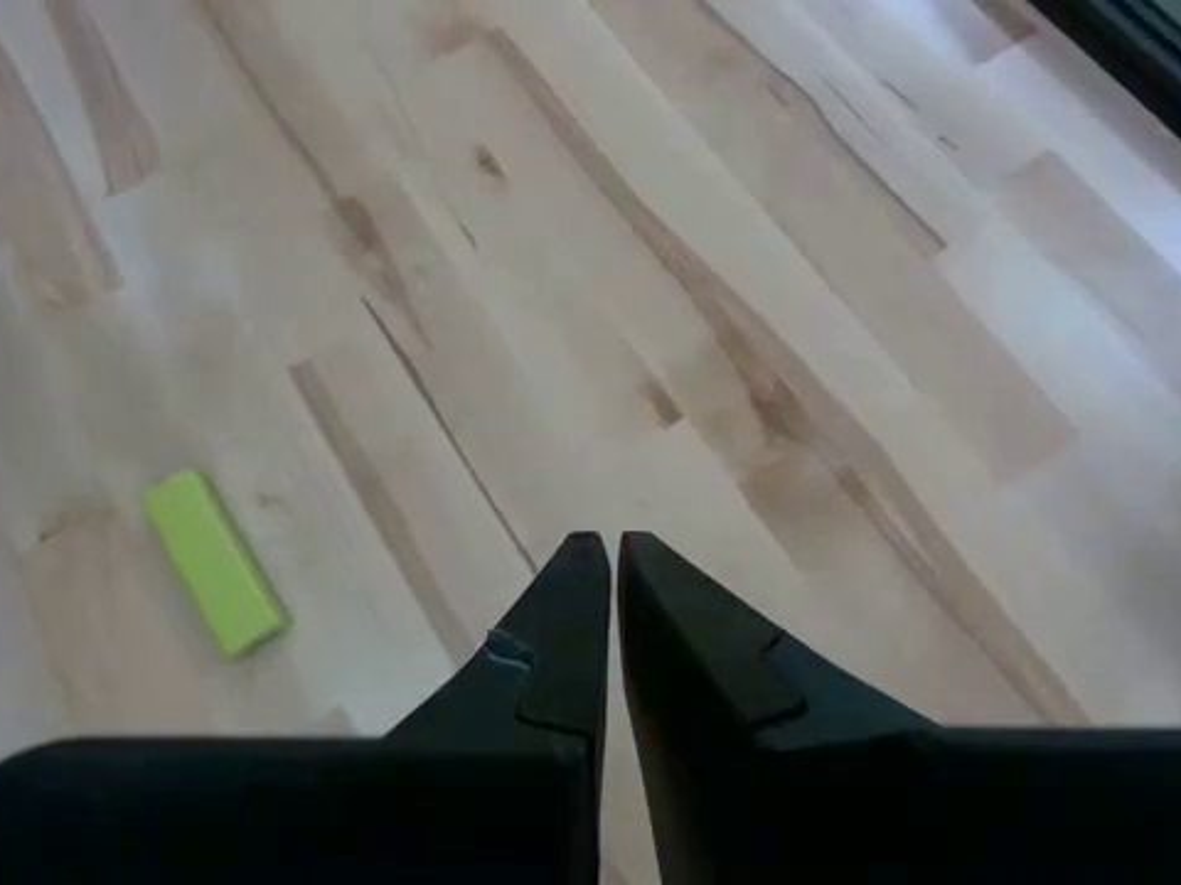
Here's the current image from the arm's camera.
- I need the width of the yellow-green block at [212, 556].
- Around 2.6 centimeters.
